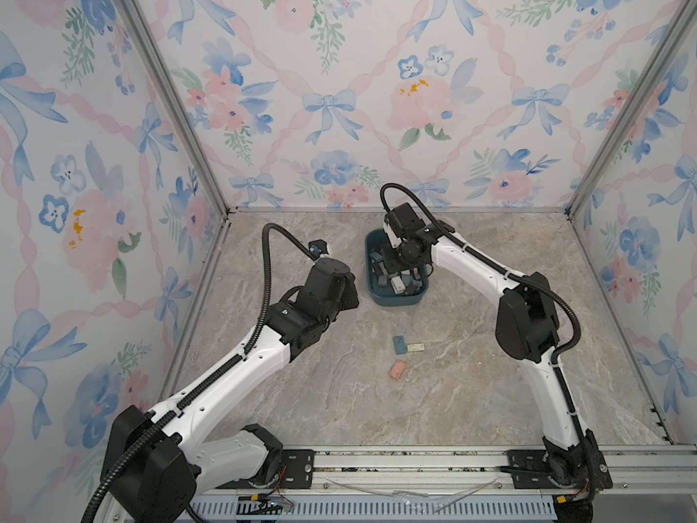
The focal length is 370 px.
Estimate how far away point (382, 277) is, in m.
1.037
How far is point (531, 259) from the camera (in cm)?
110.5
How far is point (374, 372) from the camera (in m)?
0.886
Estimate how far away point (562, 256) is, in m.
1.111
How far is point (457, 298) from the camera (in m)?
1.015
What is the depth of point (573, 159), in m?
1.110
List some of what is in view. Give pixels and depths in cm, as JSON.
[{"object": "white eraser", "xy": [397, 285], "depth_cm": 101.7}, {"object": "pink eraser", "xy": [397, 370], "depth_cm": 88.1}]
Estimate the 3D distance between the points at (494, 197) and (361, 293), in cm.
56.6
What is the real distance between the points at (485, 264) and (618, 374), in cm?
54.5
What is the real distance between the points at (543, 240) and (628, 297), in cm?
27.7
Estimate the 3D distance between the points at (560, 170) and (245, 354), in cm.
106.4
